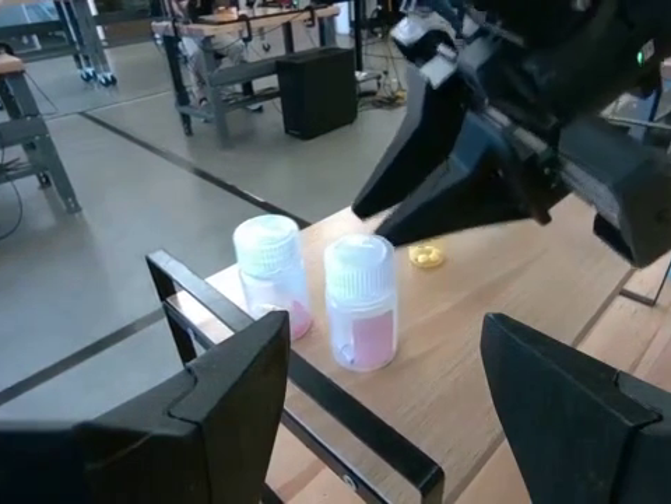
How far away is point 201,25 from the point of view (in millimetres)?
3152

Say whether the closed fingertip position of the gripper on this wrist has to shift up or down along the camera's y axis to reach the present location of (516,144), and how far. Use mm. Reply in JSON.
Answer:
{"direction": "up", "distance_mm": 66}

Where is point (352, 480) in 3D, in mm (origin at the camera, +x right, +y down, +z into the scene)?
(7, 93, 182)

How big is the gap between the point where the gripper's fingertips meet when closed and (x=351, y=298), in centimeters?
8.6

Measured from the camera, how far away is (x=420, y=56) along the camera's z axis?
0.261 metres

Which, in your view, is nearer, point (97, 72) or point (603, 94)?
point (603, 94)

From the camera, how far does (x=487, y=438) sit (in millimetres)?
184

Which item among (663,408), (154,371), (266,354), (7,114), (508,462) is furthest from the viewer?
(7,114)

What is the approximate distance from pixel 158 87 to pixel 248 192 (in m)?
2.968

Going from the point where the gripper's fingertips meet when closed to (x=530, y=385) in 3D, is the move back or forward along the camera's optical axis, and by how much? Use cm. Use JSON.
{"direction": "back", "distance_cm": 2.6}

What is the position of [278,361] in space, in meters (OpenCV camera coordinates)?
(-0.011, 0.022, 0.091)

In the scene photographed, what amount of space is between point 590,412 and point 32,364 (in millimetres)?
1990

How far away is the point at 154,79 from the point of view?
509.6 cm

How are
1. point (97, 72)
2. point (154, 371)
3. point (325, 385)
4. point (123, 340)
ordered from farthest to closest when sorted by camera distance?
point (97, 72) > point (123, 340) > point (154, 371) > point (325, 385)

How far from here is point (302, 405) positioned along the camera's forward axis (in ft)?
0.675

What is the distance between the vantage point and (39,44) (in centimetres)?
523.1

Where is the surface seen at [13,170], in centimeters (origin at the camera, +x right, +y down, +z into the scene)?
(-180.1, -45.7, 258.8)

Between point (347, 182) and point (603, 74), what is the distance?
8.397 ft

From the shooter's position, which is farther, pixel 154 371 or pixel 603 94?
pixel 154 371

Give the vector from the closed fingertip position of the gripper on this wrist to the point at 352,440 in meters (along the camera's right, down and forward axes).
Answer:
(-0.007, 0.058, 0.078)

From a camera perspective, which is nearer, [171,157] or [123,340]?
[123,340]

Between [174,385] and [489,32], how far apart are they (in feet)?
0.689

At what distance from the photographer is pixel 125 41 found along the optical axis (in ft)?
18.737

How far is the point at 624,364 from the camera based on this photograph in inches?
15.37

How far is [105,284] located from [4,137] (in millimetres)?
1036

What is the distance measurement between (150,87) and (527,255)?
17.835 feet

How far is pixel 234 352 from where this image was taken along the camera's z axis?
81 mm
